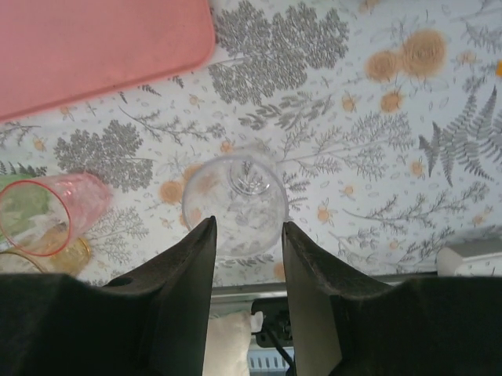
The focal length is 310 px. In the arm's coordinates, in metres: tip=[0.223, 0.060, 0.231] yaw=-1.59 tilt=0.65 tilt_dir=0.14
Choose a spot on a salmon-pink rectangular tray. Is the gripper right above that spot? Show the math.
Salmon-pink rectangular tray: at (70, 50)
Where the gripper would land: (275, 161)
Offset right in the picture: about -0.237 m
Offset up in the picture: about 0.126 m
Picture right, in the arm's axes = (cos(yaw), sin(yaw)) = (cos(-1.59), sin(-1.59)) = (-0.019, -1.000)
Picture up, in the arm's axes = (-sin(yaw), cos(yaw)) = (1.000, -0.019)
Move = offset right * picture right + offset up * picture up = -0.237 * (-0.019, -1.000) + 0.126 * (1.000, -0.019) = (0.131, 0.235) m
Goal = tip + move = (0.223, 0.060) + (0.131, 0.235) = (0.354, 0.295) m
Length of the move = sqrt(0.131^2 + 0.235^2) = 0.269 m
Lined up (within 0.02 m)? 0.269 >= 0.02, so no
